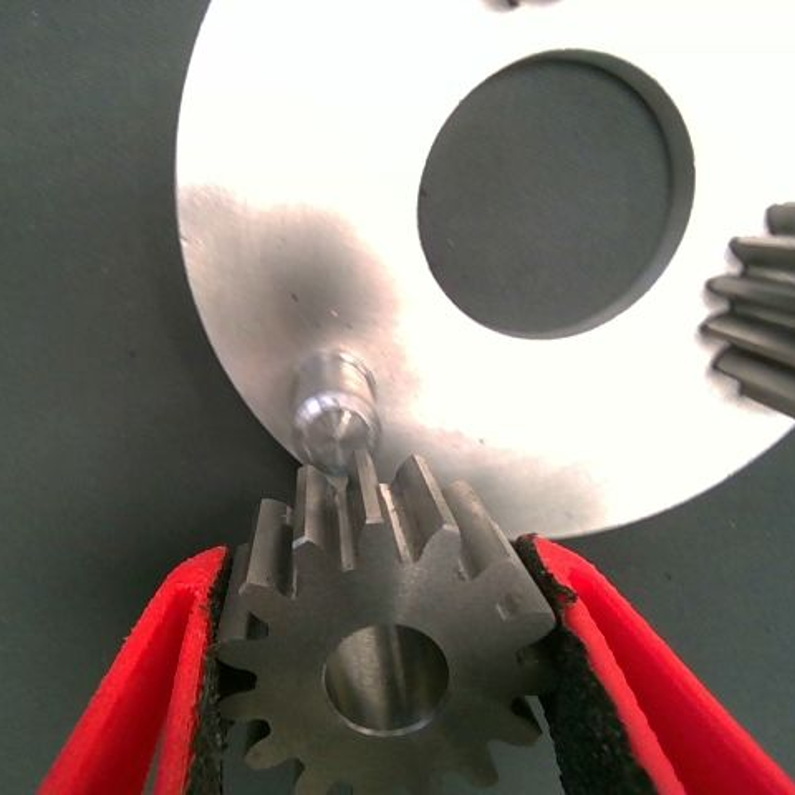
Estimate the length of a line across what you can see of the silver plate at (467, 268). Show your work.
Physical size ≈ 9.8 cm
Edges: (187, 268), (721, 268)
Size in pixels = 721 - 187 = 534 px
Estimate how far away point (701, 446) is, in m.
0.128
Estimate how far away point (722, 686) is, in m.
0.156
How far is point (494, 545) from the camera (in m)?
0.078
